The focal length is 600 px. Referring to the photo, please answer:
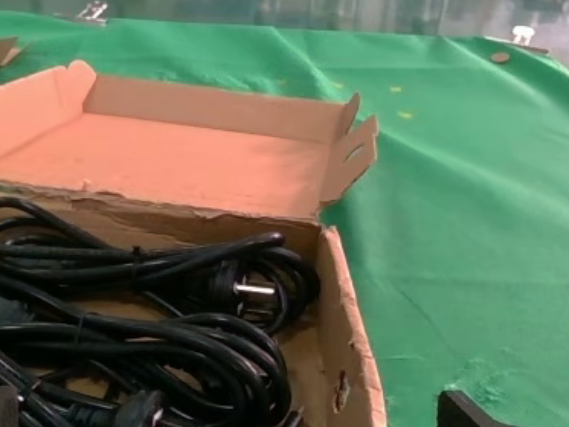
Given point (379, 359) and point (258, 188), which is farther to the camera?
point (258, 188)

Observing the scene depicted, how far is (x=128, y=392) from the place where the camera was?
0.288 metres

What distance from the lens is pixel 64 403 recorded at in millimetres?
262

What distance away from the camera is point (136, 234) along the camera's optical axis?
0.348 m

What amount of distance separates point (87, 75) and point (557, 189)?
1.304ft

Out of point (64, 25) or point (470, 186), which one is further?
point (64, 25)

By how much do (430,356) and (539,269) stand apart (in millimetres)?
109

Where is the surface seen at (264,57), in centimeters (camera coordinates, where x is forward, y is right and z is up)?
(62.9, -2.1, 16.7)

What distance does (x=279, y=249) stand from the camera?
0.326 m

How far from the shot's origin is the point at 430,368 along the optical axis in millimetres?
325

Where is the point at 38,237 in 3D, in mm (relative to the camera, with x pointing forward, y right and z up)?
(336, -143, -14)

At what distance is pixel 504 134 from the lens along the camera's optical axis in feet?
1.731

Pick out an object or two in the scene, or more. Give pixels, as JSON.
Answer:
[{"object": "cords", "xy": [229, 423]}]

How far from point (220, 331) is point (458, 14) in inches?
112.12

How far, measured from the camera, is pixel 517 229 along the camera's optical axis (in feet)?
1.392

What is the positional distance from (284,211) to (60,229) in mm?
141

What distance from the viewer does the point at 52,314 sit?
29.9 cm

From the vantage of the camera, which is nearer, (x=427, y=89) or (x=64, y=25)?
(x=427, y=89)
